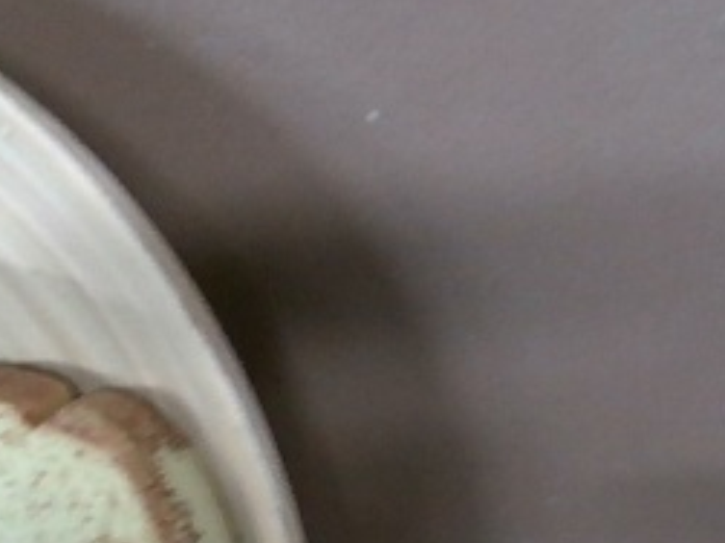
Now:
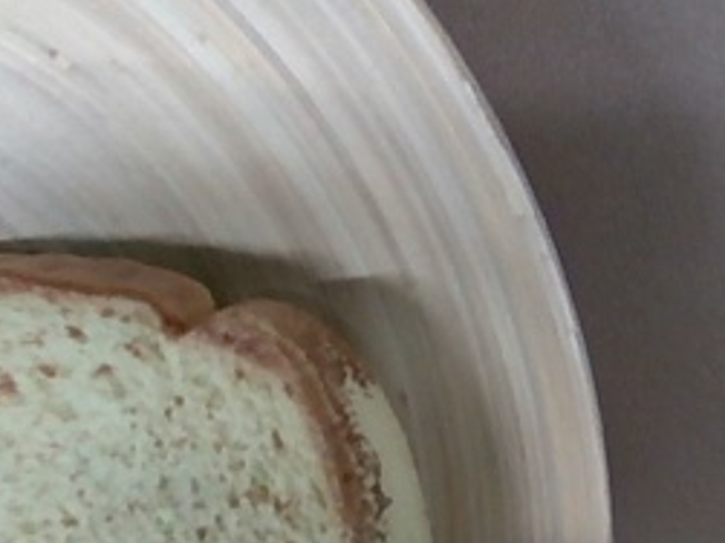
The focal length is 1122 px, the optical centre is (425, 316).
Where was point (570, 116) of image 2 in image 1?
[330, 327]
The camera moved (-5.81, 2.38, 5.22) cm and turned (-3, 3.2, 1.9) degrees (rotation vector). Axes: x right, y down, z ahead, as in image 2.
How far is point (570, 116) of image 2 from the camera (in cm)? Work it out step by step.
In image 1: (330, 327)
Lens distortion: small
Without the rotation = (330, 327) rotated by (3, -3.2, -1.9) degrees = (266, 272)
Disparity in x = 266 − 570 = -304 px
Pixels from centre = 266 − 425 = -159 px
Depth = (focal length × move right − pixels from centre × move ahead) / disparity = (1122 × (-5.81) − (-159) × 5.22) / (-304) = (-6518.82 − (-829.98)) / (-304) = -5688.84 / (-304) = 18.7 cm
